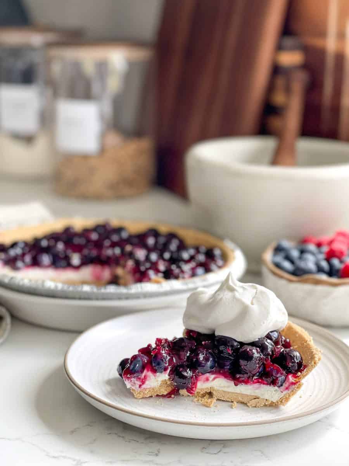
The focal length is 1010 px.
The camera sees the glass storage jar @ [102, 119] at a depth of 106 centimeters.
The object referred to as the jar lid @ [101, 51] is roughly 11 centimeters long.
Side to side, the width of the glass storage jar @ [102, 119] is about 10 centimeters.
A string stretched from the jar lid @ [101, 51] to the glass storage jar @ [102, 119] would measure 7 centimeters.
